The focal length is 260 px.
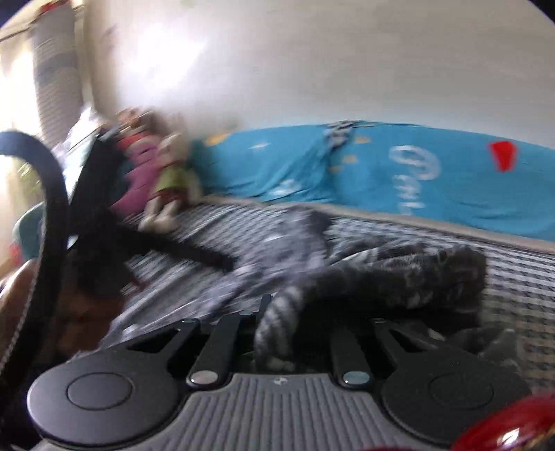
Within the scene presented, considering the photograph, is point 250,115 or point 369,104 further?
point 250,115

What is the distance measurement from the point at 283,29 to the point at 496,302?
2.188 feet

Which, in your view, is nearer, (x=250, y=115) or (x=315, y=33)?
(x=315, y=33)

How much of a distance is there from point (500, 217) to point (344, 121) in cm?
34.5

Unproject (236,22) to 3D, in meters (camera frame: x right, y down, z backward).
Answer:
(-0.115, -0.588, -0.515)

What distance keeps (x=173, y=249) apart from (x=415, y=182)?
392mm

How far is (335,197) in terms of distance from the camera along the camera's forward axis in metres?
0.489

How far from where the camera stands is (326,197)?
50.0 cm

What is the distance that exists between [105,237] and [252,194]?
0.478 meters

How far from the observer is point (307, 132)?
509 millimetres

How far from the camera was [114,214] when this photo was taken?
153 mm

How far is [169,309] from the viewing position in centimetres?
33.4

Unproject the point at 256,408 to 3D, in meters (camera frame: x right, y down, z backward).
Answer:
(-0.004, 0.034, -0.045)

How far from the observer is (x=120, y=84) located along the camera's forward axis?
0.948m

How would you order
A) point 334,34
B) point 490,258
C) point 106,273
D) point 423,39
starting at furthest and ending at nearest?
1. point 334,34
2. point 423,39
3. point 490,258
4. point 106,273

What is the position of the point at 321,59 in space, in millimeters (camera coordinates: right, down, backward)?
(93, -396, -465)

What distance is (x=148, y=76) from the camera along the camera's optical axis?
808 mm

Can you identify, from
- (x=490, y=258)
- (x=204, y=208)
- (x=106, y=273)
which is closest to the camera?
(x=106, y=273)

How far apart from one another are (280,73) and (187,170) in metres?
0.358

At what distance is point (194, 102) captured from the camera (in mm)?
737

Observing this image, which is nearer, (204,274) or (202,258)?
(202,258)

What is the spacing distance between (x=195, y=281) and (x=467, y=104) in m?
0.574

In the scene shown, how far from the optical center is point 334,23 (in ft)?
1.318
